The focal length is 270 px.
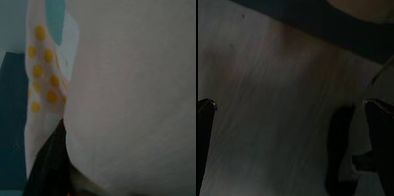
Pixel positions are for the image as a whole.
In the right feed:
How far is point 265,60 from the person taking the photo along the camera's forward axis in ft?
1.791

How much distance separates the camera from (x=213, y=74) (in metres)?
0.542

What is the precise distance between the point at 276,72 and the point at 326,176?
23.0cm

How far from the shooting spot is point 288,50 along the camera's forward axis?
1.791ft

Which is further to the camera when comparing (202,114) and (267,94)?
(267,94)

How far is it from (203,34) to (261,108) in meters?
0.208

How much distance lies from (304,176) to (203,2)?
429 millimetres

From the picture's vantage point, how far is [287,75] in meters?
0.538

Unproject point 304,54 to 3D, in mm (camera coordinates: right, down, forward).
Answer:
(17, -90, 546)

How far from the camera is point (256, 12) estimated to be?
0.566 meters

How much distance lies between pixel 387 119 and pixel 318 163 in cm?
45.0

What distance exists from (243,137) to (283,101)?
0.351 feet

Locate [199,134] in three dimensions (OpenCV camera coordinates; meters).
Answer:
(-0.034, 0.013, 0.092)

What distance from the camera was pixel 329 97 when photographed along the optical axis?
0.539 m

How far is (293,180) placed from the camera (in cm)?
52.6

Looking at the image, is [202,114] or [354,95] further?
[354,95]

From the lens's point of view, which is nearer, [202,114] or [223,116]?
[202,114]

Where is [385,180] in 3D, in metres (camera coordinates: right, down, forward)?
(0.031, 0.028, 0.096)

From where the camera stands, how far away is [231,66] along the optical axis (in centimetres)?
54.4

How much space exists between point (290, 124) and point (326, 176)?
0.124 m

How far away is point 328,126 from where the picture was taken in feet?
1.772
